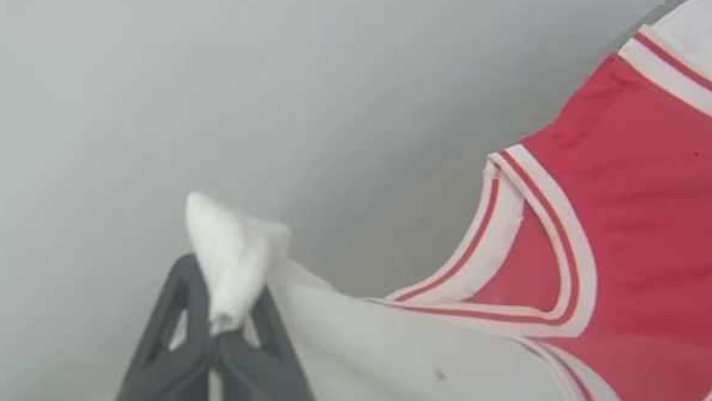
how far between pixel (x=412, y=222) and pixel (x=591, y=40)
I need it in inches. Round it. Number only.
17
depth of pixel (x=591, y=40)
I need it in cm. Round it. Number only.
77
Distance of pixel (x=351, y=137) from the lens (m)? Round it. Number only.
0.64
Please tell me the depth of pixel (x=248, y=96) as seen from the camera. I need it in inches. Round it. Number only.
22
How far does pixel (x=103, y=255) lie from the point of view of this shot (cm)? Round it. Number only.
55
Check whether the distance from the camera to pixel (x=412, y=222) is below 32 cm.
nope
